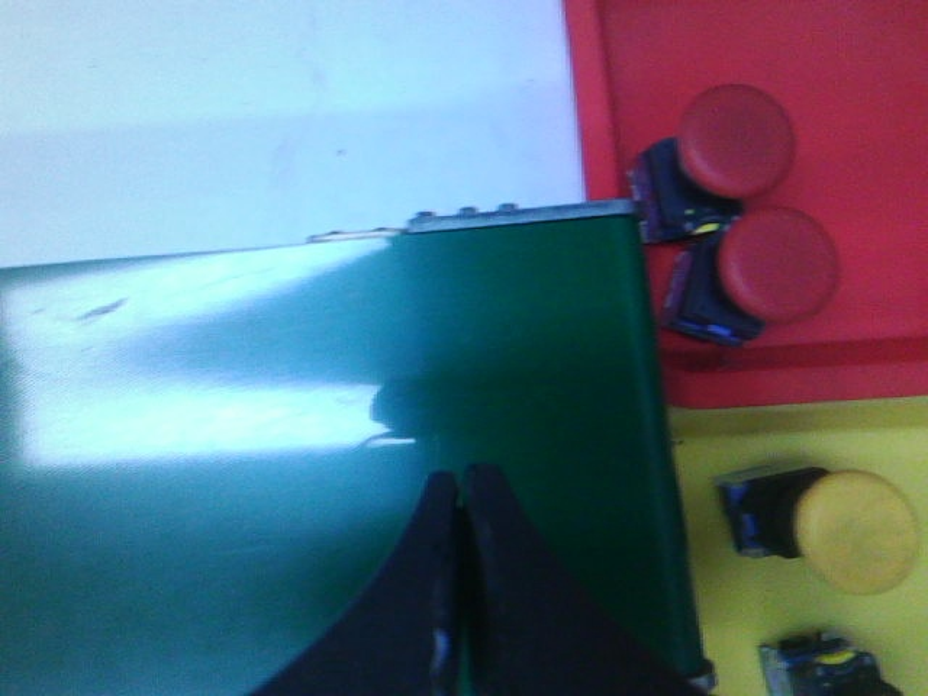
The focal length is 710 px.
**If a scanner read this picture from top to bottom, which of the red button at [735, 144] or the yellow cap at [856, 521] would get scanned last?**
the yellow cap

**Taking the top-left corner as the origin, which would have the maximum y pixel coordinate, the yellow cap at [856, 521] or the red button at [735, 144]?**
the yellow cap

